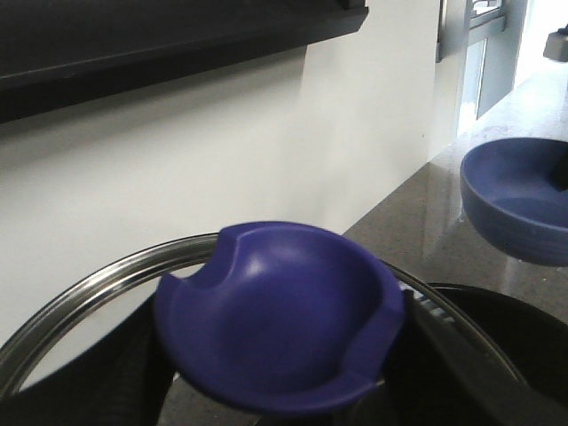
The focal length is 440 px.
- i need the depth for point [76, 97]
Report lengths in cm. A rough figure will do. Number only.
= 24
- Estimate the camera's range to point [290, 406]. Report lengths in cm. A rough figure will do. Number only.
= 8
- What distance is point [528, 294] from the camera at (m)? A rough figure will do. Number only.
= 0.51
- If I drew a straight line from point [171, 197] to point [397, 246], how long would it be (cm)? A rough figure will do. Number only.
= 35
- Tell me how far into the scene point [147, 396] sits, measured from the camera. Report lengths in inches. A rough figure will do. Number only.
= 4
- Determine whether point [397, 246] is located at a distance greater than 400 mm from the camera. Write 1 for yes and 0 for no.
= 1
